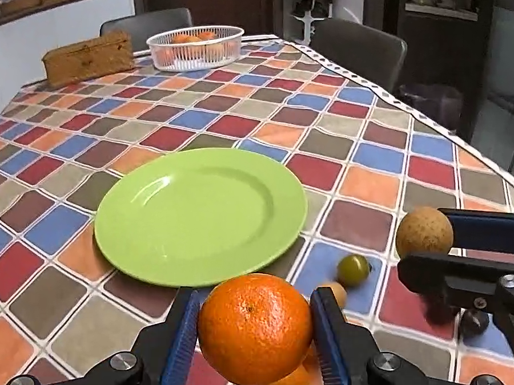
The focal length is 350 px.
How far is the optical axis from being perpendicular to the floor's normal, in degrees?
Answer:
~36 degrees.
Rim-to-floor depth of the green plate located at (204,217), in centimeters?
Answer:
~1.6cm.
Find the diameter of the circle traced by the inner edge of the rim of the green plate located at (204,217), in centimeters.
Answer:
~19.4cm.
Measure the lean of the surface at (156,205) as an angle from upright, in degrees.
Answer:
~84 degrees.
